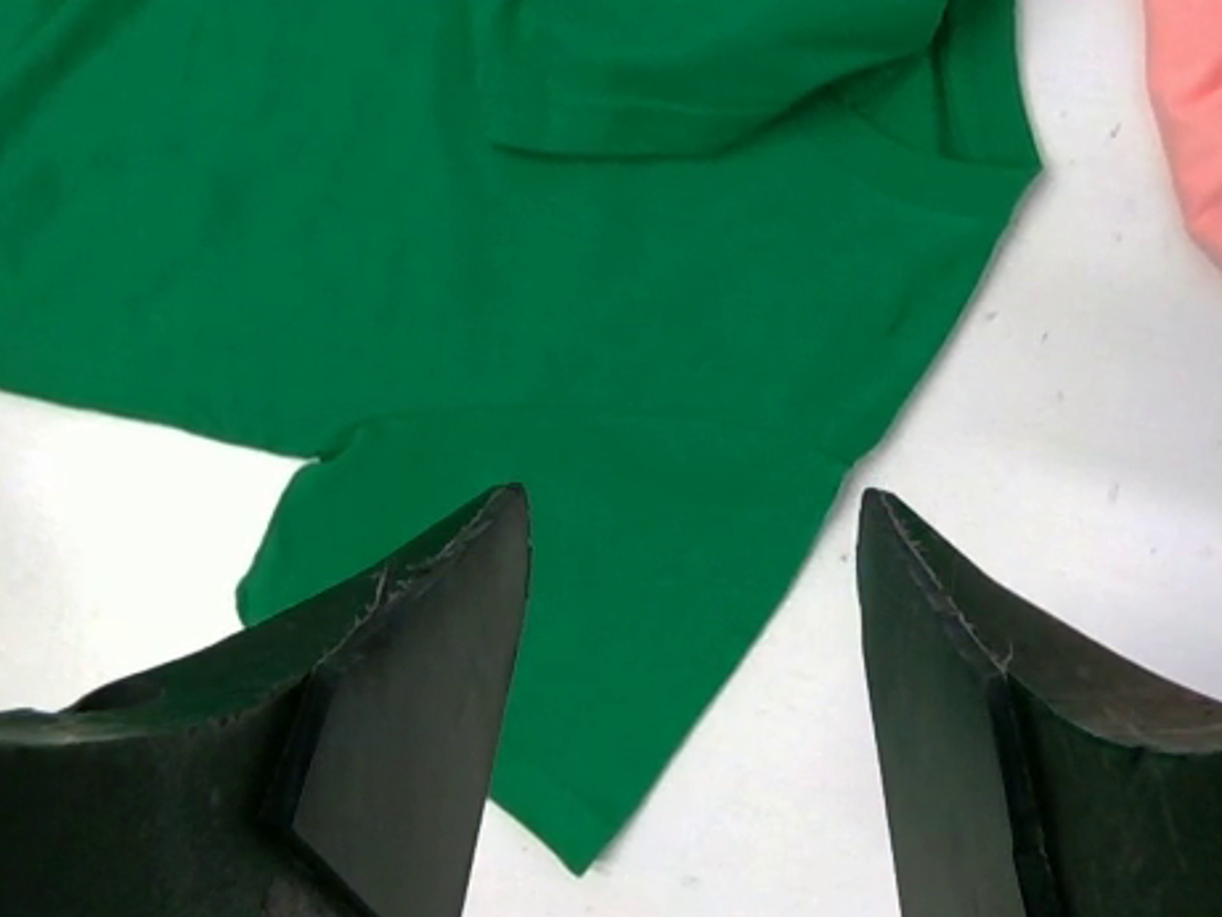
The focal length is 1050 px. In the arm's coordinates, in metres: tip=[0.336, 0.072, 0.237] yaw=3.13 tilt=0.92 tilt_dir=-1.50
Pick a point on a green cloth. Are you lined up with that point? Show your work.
Green cloth: pixel (436, 123)
Spot straight below the gripper: (786, 459)
Error right in the image ≈ -0.130 m
Error up in the image ≈ 0.123 m
Image right, in the arm's axes = (cos(yaw), sin(yaw)) = (cos(3.13), sin(3.13)) = (-1.000, 0.012)
Image up, in the arm's axes = (-sin(yaw), cos(yaw)) = (-0.012, -1.000)
Move = error right × image right + error up × image up = -0.130 × (-1.000, 0.012) + 0.123 × (-0.012, -1.000) = (0.129, -0.125) m
New position = tip + move = (0.336, 0.072) + (0.129, -0.125) = (0.465, -0.053) m
Length of the move = √(0.129² + (-0.125)²) = 0.180 m
Lined up (within 0.02 m)? 0.180 ≥ 0.02, so no
